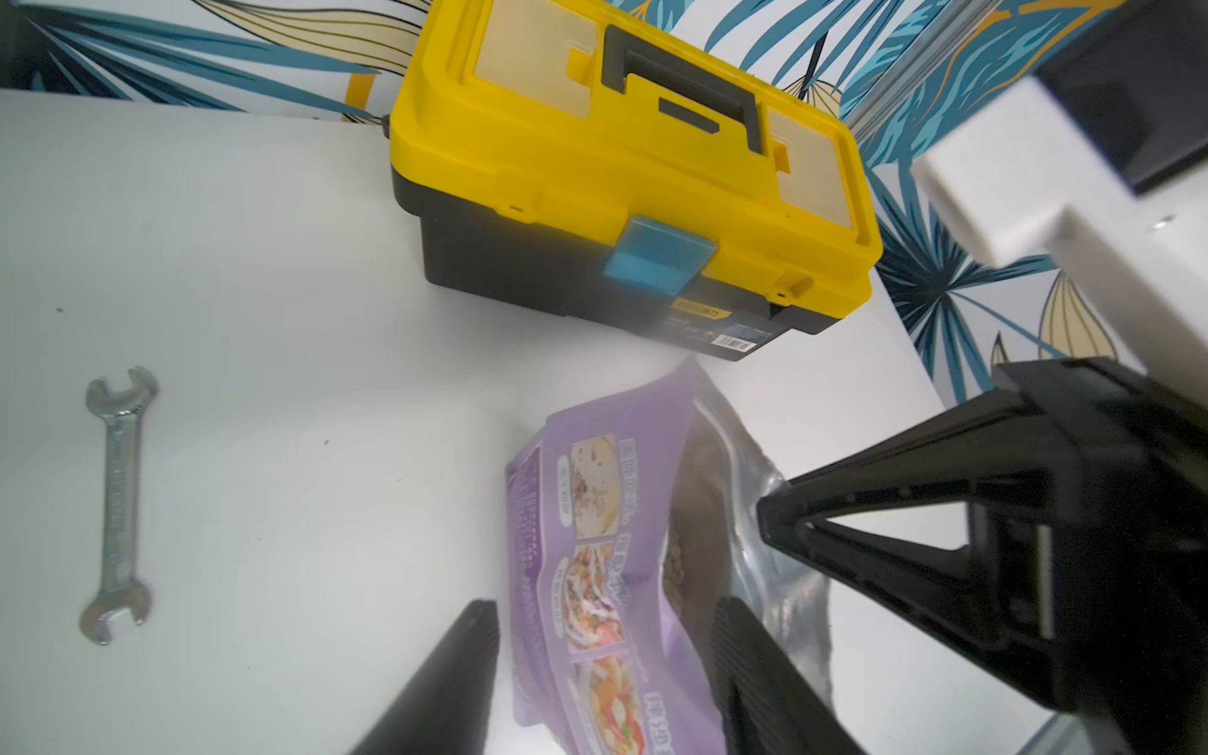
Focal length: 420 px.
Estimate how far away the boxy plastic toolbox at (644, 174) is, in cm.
28.8
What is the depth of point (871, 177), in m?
0.669
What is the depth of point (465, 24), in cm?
24.6
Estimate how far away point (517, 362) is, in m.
0.379
